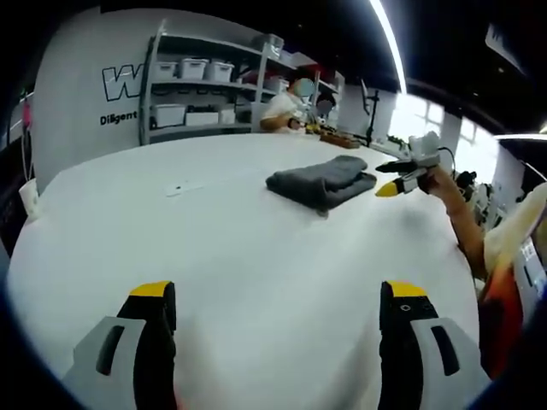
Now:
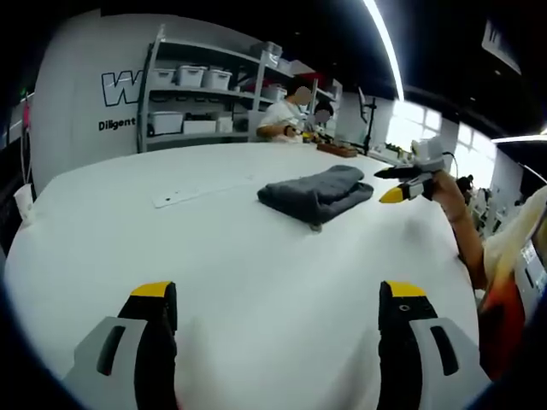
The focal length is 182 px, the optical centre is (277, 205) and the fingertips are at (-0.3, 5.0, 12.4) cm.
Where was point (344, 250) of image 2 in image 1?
[349, 236]
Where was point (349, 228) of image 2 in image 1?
[354, 216]
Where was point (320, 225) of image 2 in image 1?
[327, 211]
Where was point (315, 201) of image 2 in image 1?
[323, 188]
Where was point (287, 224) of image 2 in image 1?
[294, 212]
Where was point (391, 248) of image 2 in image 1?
[393, 236]
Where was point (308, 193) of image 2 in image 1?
[316, 181]
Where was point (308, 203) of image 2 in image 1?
[315, 190]
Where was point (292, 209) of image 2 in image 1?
[300, 196]
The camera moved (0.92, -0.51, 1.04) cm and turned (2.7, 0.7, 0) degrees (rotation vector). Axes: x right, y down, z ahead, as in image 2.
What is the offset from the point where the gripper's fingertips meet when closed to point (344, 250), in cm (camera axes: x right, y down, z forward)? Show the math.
In image 1: (349, 236)
Lens distortion: small
Without the rotation = (349, 236) rotated by (-2.7, -0.7, 0) degrees = (347, 245)
Shift in y = 245 − 250 = -5 px, too small to triangulate
Estimated depth ≈ 25.4 cm
Right of the camera ≈ 10.0 cm
Down from the camera ≈ 6.8 cm
Offset = (right, down, depth) − fingertips = (10.0, 6.8, 25.4) − (-0.3, 5.0, 12.4) = (10.3, 1.8, 13.0) cm
Between the fingers? no
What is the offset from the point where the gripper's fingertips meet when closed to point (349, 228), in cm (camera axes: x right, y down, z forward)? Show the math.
In image 1: (354, 216)
Lens distortion: small
Without the rotation = (354, 216) rotated by (-2.7, -0.7, 0) degrees = (352, 225)
Shift in x = 352 − 349 = 3 px, too small to triangulate
Estimated depth ≈ 31.7 cm
Right of the camera ≈ 13.5 cm
Down from the camera ≈ 4.3 cm
Offset = (right, down, depth) − fingertips = (13.5, 4.3, 31.7) − (-0.3, 5.0, 12.4) = (13.8, -0.7, 19.3) cm
Between the fingers? no
